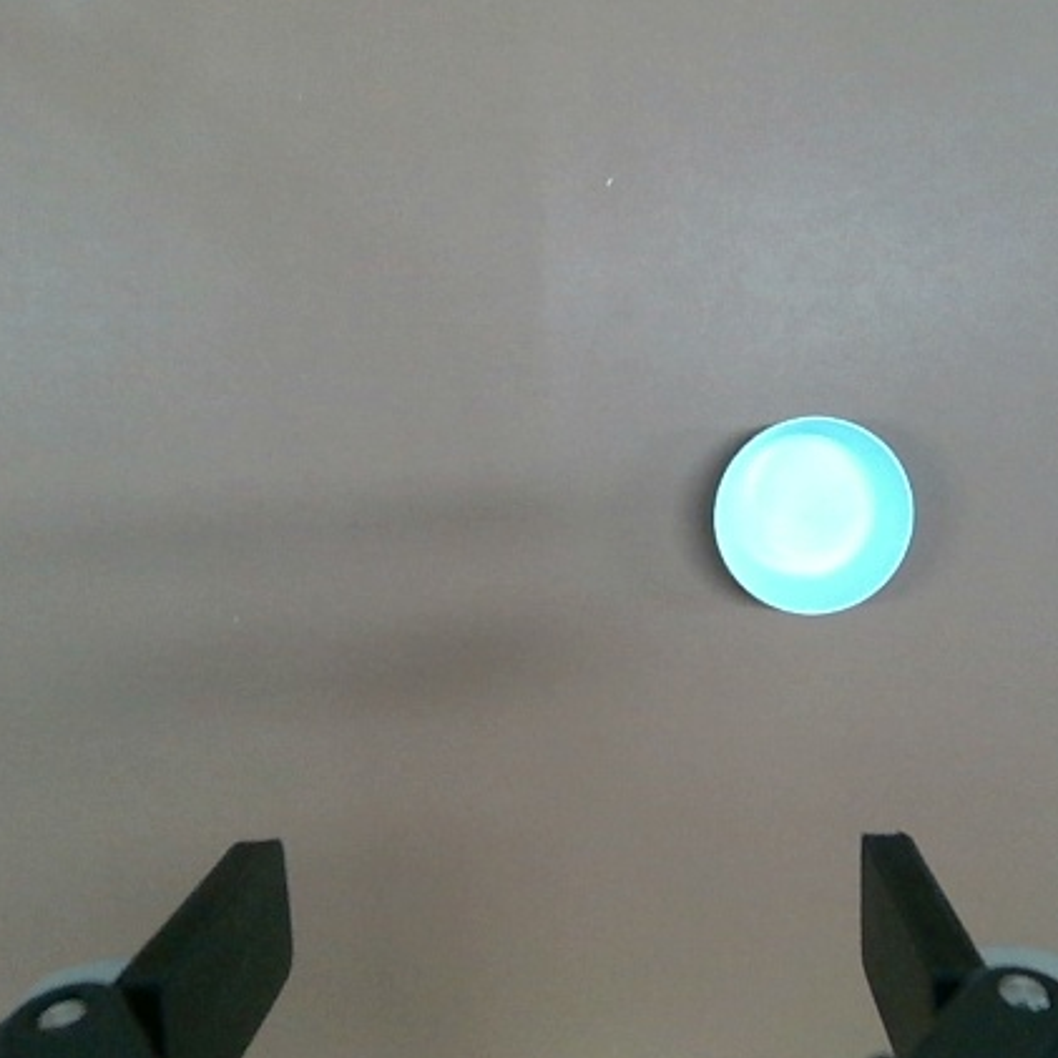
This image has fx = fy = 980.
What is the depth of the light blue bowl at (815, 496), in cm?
60.6
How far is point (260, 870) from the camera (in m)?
0.140
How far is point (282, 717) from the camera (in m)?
0.655
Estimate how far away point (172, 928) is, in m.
0.122
